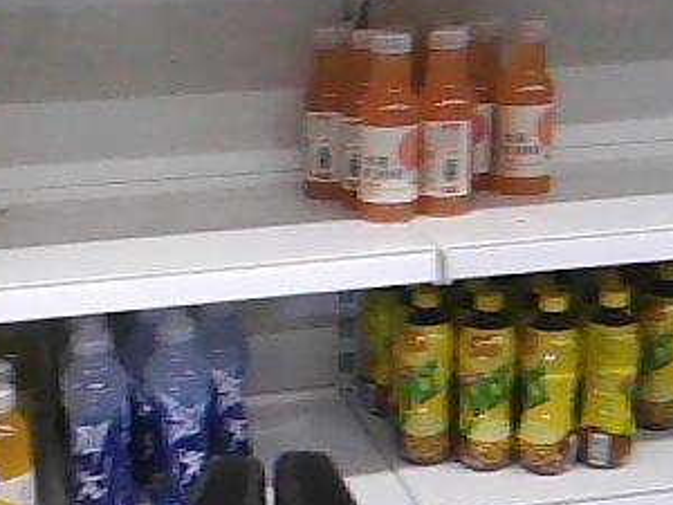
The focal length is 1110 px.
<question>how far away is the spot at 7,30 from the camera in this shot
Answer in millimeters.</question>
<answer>~1228 millimeters</answer>
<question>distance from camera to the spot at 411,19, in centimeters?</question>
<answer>~132.8 centimeters</answer>
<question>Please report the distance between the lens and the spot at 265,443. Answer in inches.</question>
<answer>~52.8 inches</answer>
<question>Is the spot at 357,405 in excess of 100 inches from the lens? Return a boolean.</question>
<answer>false</answer>
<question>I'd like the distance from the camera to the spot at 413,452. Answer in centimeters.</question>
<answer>~128.8 centimeters</answer>
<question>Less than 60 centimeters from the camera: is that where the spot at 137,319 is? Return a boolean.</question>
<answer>false</answer>
